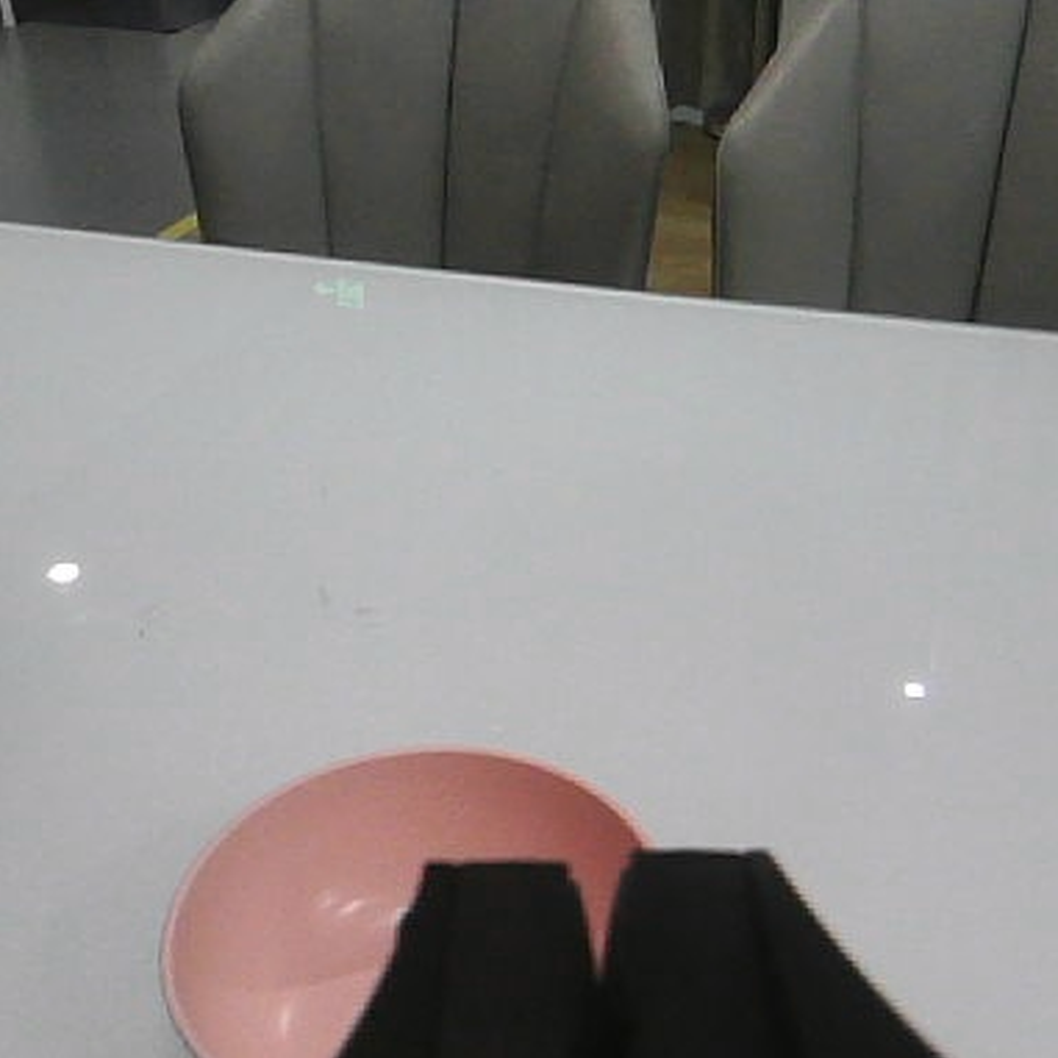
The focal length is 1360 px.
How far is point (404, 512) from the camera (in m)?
0.662
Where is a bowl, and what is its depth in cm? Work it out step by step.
Location: (281, 923)
Edges: (173, 1015), (589, 787)
Span in the image = √((589 − 173)² + (1015 − 787)²) = 474 px
True span ≈ 13.1 cm
Depth = focal length × true span ÷ span in the image = 1360 × 13.1 ÷ 474 = 37.6 cm
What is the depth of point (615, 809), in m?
0.397
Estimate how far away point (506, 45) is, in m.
1.229
